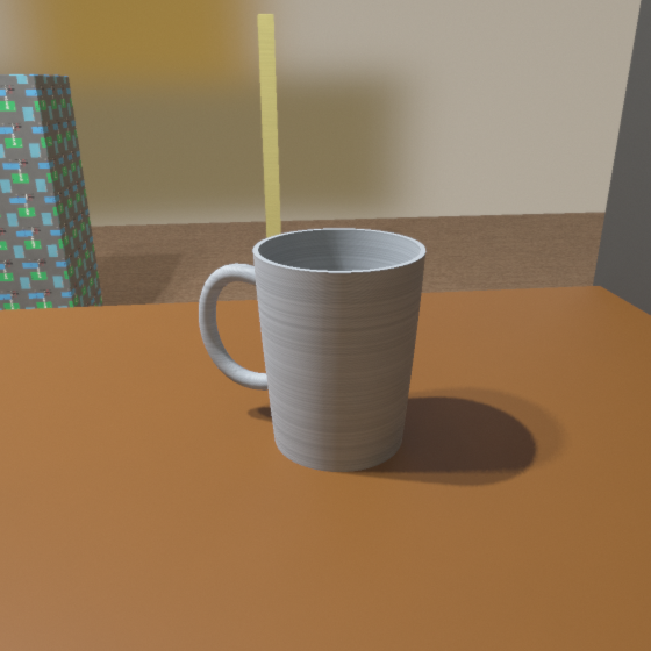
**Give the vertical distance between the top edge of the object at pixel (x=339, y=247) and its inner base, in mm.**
103

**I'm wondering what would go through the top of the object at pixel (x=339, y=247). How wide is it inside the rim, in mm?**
82

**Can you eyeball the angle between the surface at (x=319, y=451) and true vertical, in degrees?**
5

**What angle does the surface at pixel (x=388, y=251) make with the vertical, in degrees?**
2

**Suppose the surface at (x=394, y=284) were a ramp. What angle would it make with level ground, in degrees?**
88

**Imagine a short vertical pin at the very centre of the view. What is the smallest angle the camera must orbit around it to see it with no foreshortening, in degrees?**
22

